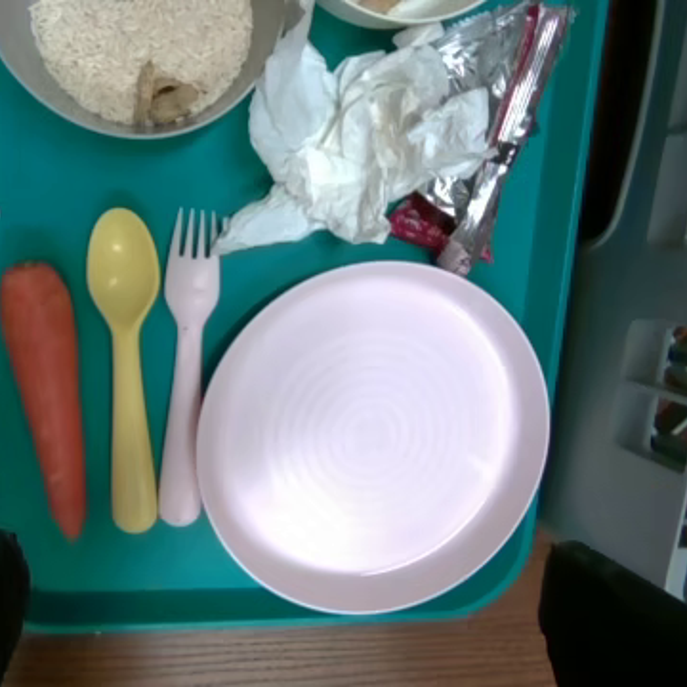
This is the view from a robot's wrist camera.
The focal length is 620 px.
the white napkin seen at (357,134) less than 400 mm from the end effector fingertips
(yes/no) yes
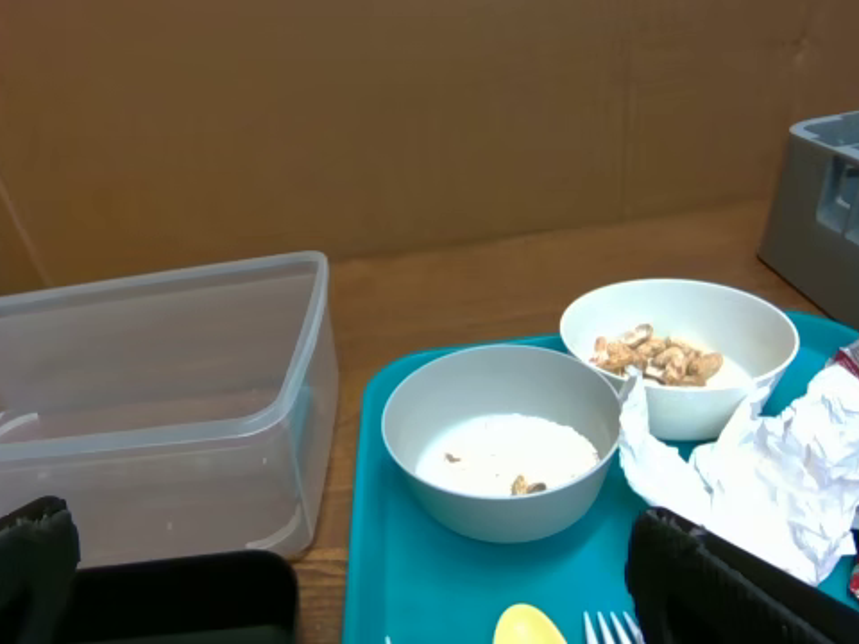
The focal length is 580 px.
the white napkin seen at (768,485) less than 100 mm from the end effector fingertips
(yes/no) no
